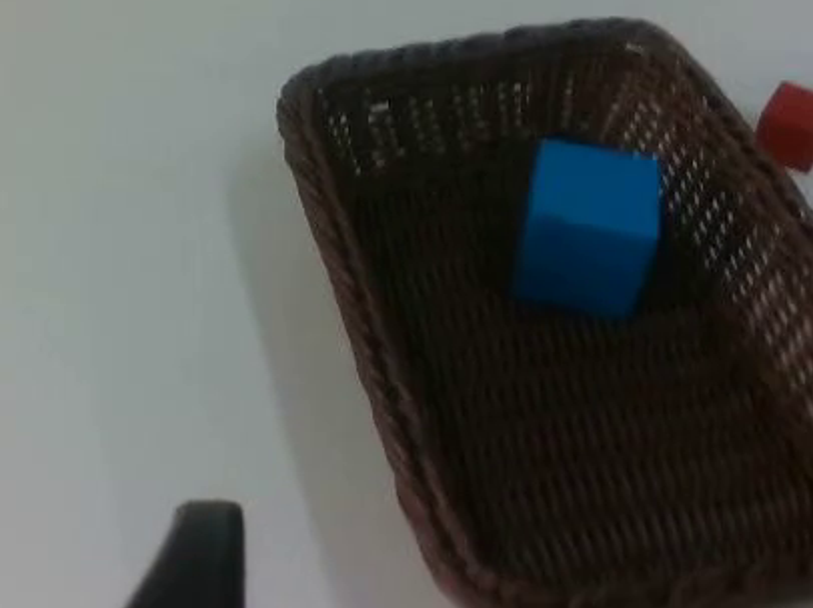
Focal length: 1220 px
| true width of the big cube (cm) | 5 |
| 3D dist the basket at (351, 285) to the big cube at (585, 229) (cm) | 10 |
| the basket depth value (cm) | 46 |
